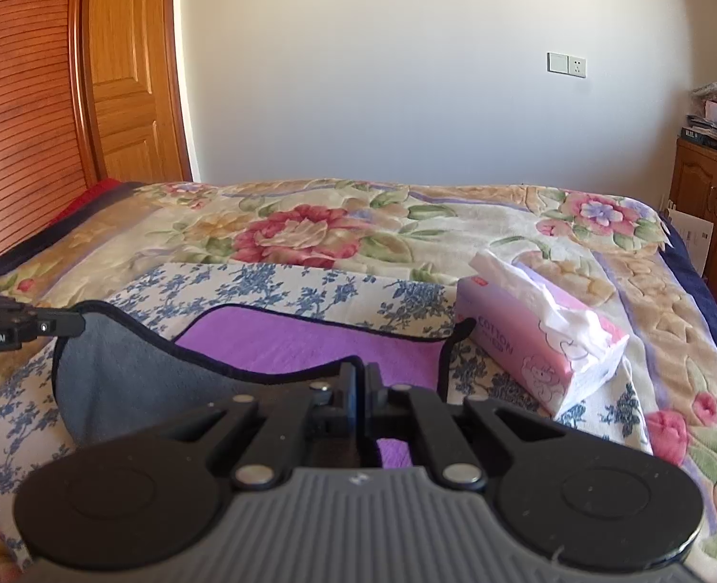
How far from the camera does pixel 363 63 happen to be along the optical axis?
1.24 meters

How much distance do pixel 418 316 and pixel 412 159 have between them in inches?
47.60

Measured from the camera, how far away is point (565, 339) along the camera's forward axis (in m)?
0.22

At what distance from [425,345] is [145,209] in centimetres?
76.3

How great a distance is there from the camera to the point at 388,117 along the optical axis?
4.418 ft

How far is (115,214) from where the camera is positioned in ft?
2.29

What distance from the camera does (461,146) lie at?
1.32 m

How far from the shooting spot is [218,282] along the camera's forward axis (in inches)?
17.69

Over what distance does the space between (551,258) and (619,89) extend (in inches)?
45.11

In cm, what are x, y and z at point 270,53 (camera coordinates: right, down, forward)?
(-40.5, -108.8, 131.3)

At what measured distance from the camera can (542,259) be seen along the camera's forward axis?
18.76 inches

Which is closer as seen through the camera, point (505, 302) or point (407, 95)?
point (505, 302)

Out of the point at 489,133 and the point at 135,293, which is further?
the point at 489,133

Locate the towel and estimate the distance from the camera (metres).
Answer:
[301,340], 0.331 metres

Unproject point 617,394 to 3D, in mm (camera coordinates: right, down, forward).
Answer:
(225, 90, 237)

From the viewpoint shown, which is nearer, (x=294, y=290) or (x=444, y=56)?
(x=294, y=290)

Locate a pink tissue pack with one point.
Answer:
(544,342)

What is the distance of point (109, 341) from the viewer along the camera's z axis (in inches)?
7.37

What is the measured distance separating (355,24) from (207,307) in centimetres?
136.3
